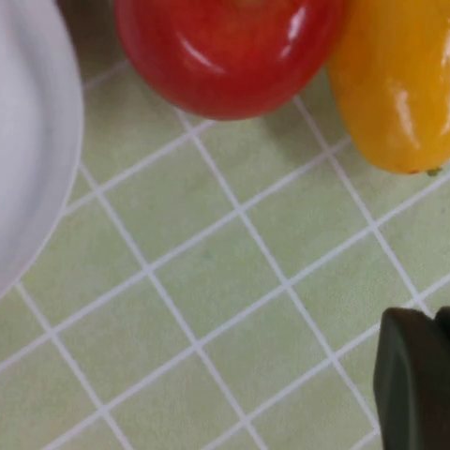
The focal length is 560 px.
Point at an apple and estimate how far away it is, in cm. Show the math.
Position in the image: (224, 52)
Opposite edges: (129, 60), (324, 60)
Size in the image = 324 - 129 = 195 px
Real size: about 6.9 cm
Distance from the camera = focal length * real size / size in the image = 560 * 6.9 / 195 = 19.8 cm
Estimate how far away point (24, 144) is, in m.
0.23
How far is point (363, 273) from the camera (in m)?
0.25
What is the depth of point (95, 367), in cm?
24.0
